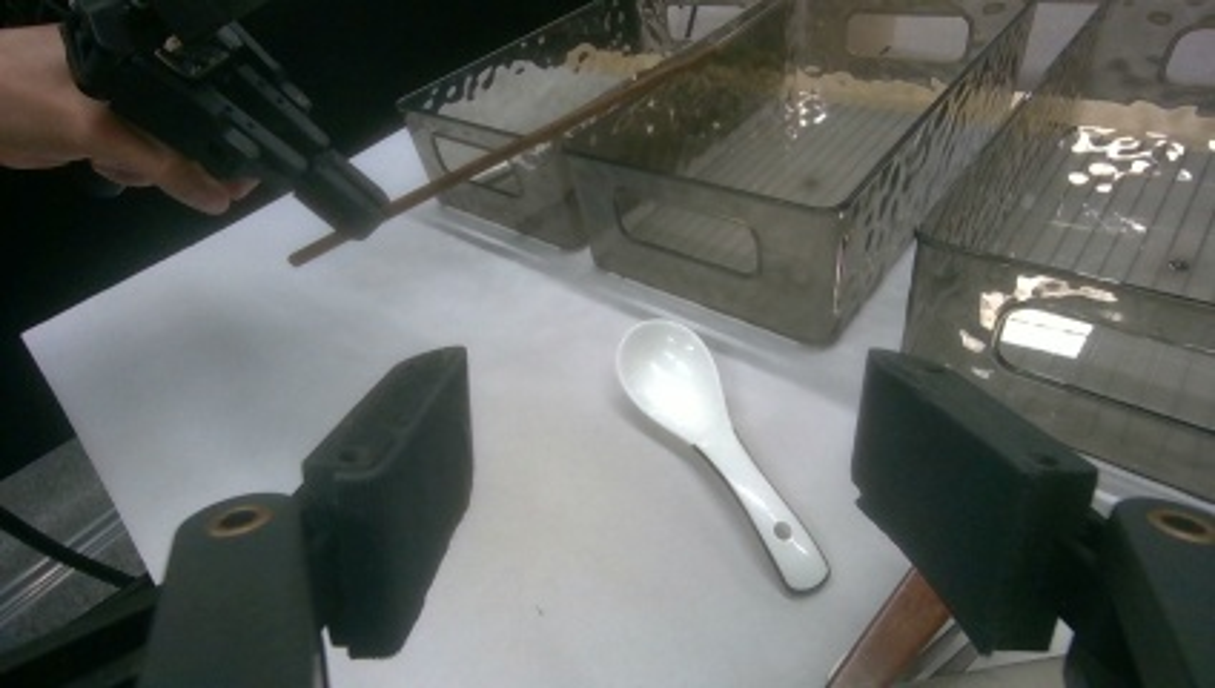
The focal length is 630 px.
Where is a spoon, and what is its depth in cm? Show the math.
Location: (663, 359)
Opposite edges: (634, 331), (820, 553)
Apparent span = sqrt((820 - 634)**2 + (553 - 331)**2) = 290 px
True span ~ 12.4 cm
Depth = focal length * true span / apparent span = 630 * 12.4 / 290 = 26.9 cm
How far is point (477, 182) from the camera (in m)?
0.41
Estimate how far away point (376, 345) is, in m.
0.36
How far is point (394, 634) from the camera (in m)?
0.07
